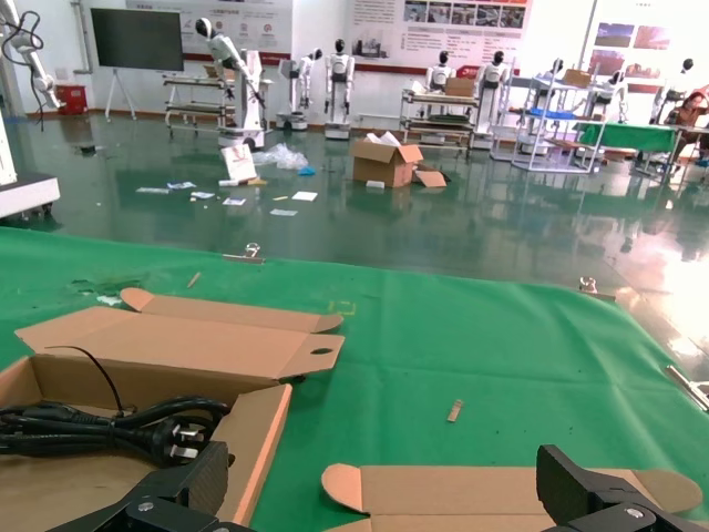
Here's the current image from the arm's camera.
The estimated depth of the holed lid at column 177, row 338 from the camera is 0.48 meters.
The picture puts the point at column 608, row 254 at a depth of 2.93 meters.
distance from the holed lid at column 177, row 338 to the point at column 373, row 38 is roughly 5.71 meters
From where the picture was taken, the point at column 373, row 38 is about 5.35 meters away.
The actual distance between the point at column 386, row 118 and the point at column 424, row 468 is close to 5.76 meters.
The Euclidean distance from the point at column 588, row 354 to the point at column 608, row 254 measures 2.78 meters.
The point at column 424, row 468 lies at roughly 0.38 meters from the camera.
